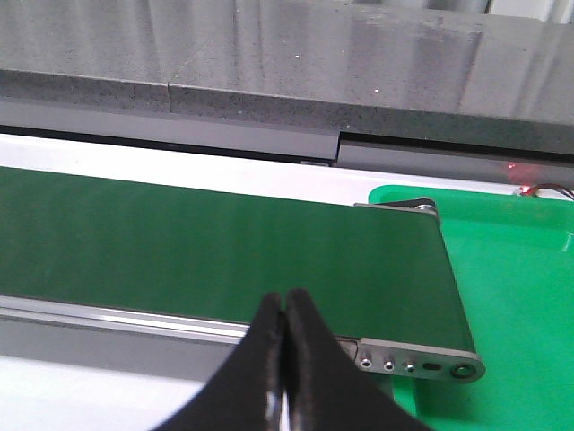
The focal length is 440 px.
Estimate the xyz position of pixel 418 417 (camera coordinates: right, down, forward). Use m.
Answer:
(0.093, 0.147, 0.309)

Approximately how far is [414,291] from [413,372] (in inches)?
2.36

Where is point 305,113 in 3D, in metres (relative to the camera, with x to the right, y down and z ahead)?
(0.027, -0.115, 0.557)

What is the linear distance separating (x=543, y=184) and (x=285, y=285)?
425 mm

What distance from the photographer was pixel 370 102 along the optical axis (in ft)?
1.803

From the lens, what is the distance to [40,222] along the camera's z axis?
14.35 inches

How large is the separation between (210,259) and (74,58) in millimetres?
427

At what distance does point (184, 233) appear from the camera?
14.33 inches

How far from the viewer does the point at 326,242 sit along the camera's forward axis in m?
0.367

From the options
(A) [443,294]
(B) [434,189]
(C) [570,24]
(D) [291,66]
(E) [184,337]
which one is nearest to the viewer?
(E) [184,337]

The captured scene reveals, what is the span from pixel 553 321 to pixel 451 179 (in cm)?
24.1

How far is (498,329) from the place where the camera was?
0.389m

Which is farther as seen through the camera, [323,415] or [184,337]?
[184,337]

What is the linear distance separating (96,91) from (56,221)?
0.856 ft

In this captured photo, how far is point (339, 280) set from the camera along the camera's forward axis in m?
0.332

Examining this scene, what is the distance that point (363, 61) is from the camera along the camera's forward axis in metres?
0.682

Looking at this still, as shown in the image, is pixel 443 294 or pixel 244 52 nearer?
pixel 443 294

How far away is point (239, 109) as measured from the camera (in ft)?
1.847

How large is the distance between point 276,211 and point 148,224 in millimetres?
111

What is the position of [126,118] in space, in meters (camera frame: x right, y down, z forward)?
(-0.211, -0.115, 0.594)

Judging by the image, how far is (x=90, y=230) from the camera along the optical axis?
0.360 meters

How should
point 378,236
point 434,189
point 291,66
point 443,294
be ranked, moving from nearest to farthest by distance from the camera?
1. point 443,294
2. point 378,236
3. point 434,189
4. point 291,66

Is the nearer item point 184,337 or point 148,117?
point 184,337
